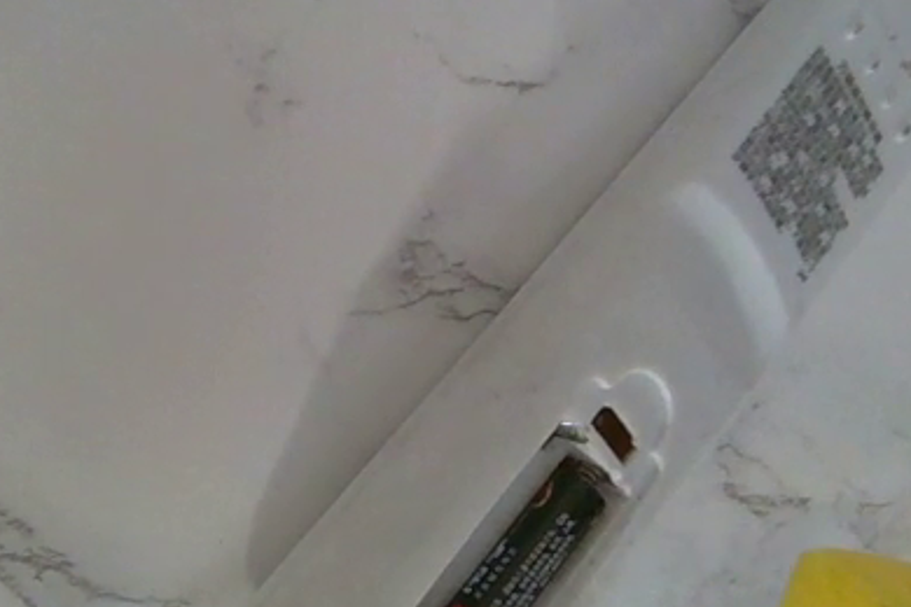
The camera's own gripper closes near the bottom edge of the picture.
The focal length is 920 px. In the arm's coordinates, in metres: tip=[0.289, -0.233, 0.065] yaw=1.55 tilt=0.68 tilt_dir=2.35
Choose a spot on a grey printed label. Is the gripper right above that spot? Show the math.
Grey printed label: at (816, 136)
Going straight down, the gripper lands at: (181, 481)
Offset right in the picture ~ 0.120 m
Offset up in the picture ~ 0.060 m
Picture right, in the arm's axes = (cos(yaw), sin(yaw)) = (cos(1.55), sin(1.55)) = (0.021, 1.000)
Picture up, in the arm's axes = (-sin(yaw), cos(yaw)) = (-1.000, 0.021)
Move = offset right * picture right + offset up * picture up = 0.120 * (0.021, 1.000) + 0.060 * (-1.000, 0.021) = (-0.057, 0.121) m
Goal = tip + move = (0.289, -0.233) + (-0.057, 0.121) = (0.232, -0.112) m
Length of the move = sqrt((-0.057)**2 + 0.121**2) = 0.134 m
Lined up (within 0.02 m)? 0.134 >= 0.02, so no
